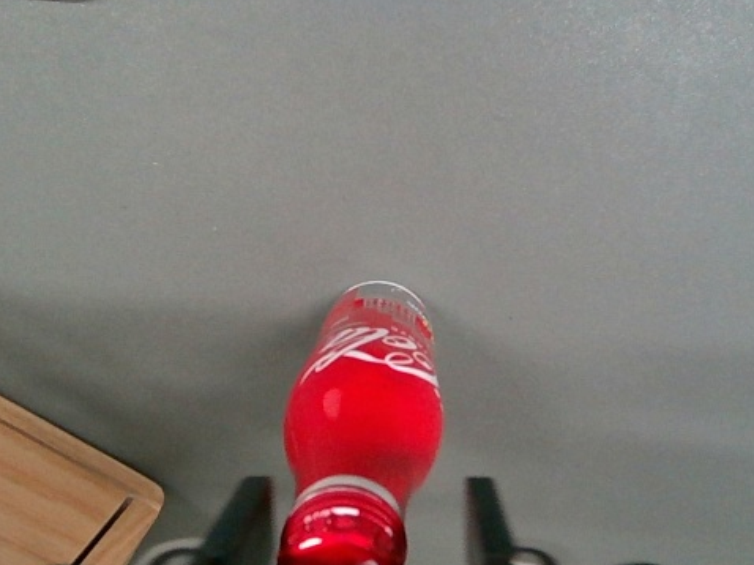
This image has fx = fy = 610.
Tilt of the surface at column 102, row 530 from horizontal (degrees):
89
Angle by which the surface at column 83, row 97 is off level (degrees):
0
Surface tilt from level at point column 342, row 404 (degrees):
63
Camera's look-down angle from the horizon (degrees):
78
